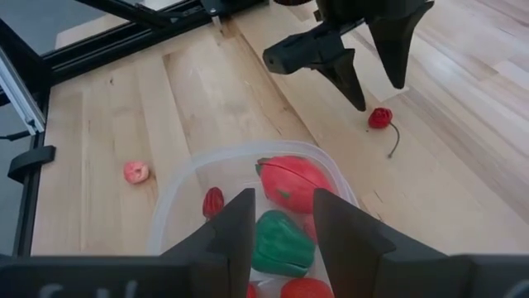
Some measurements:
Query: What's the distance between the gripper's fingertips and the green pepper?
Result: 102 mm, roughly.
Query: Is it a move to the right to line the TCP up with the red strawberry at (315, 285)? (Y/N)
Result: Y
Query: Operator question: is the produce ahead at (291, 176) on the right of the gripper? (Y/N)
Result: Y
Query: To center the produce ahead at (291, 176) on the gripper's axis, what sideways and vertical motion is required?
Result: Go 13 mm right and 43 mm down.
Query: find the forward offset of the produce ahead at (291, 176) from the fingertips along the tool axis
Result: About 106 mm along the axis.
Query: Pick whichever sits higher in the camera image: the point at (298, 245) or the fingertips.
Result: In the camera image, the fingertips appear higher than the point at (298, 245).
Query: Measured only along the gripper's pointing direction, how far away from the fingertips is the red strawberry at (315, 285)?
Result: About 51 mm along the axis.
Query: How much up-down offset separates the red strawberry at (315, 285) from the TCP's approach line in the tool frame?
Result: You need 104 mm down.
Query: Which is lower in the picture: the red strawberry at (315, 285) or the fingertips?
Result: In the picture, the red strawberry at (315, 285) appears lower than the fingertips.
